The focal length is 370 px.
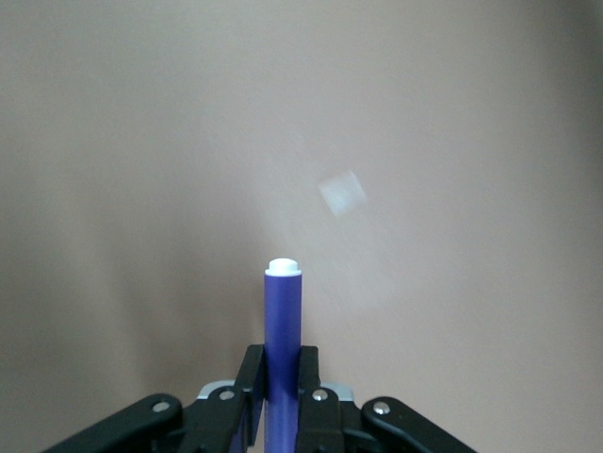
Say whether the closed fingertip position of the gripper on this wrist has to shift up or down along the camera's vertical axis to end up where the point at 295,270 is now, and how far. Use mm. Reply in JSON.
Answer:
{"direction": "up", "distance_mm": 45}

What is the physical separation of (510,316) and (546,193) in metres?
0.103

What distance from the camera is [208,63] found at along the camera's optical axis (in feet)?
0.925

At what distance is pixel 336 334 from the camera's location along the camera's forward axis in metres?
0.279

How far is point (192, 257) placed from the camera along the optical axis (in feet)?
0.905

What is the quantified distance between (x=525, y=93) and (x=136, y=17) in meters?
0.315

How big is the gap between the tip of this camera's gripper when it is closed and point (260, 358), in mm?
19

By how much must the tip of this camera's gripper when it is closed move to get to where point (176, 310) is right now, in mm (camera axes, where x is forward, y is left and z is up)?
(110, 86, 2)

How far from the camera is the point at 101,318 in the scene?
0.271 m

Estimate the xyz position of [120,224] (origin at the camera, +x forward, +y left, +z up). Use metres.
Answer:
(0.274, 0.139, 0.005)

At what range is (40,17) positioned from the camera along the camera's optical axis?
0.277 meters

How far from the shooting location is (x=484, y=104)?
0.292 metres

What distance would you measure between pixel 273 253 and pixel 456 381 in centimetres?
17.4

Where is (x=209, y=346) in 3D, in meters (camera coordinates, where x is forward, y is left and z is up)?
(0.274, 0.071, -0.087)

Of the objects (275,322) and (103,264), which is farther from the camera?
(103,264)

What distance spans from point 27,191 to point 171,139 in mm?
114

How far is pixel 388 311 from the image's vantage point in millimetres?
282

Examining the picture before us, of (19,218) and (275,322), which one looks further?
(19,218)

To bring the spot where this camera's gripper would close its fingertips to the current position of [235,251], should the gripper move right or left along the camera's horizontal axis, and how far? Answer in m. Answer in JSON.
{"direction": "left", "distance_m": 0.042}

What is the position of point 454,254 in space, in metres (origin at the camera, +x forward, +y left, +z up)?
(0.286, -0.118, -0.019)

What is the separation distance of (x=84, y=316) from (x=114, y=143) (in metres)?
0.132

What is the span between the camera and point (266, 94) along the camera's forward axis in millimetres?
283

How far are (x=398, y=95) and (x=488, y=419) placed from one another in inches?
10.38

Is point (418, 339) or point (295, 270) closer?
point (295, 270)

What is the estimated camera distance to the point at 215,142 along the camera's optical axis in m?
0.280
